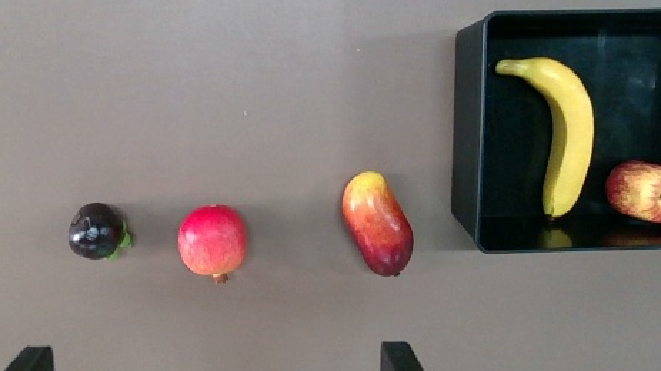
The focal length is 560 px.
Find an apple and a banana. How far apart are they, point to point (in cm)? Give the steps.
Apple: pixel (648, 191), depth ≈ 58.5 cm
Banana: pixel (567, 97), depth ≈ 58.9 cm
Offset across the image ≈ 13.2 cm
Depth offset = 58.9 − 58.5 = 0.4 cm
Distance = √(offset across the image² + depth offset²) = √(13.2² + 0.4²) = 13.2 cm
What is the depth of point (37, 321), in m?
0.671
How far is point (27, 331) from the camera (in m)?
0.673
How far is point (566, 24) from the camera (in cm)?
58.7
